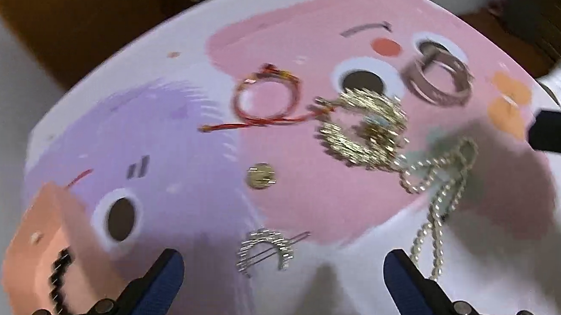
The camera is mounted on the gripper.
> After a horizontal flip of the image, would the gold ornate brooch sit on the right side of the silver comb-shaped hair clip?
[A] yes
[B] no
[B] no
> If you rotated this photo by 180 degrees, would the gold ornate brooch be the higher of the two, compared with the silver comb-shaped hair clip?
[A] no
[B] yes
[A] no
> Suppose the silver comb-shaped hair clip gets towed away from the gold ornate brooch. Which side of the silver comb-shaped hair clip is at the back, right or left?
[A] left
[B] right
[B] right
